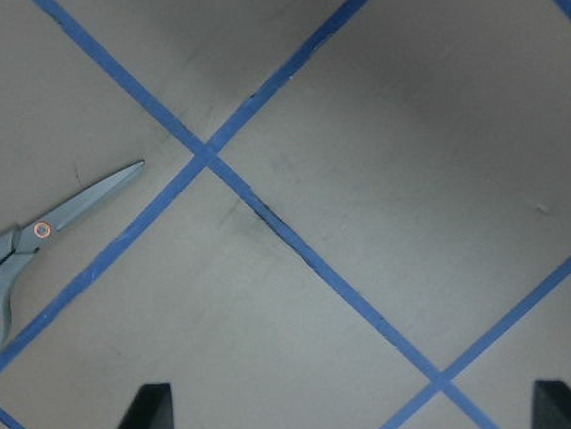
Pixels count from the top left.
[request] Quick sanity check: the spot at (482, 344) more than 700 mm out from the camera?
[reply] No.
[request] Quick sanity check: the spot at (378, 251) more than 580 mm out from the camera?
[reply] No.
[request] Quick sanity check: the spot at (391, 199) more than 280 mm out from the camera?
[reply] Yes.
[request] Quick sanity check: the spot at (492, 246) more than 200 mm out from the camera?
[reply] Yes.
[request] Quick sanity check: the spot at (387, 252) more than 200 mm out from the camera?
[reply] Yes.
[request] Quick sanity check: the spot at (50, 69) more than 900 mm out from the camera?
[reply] No.
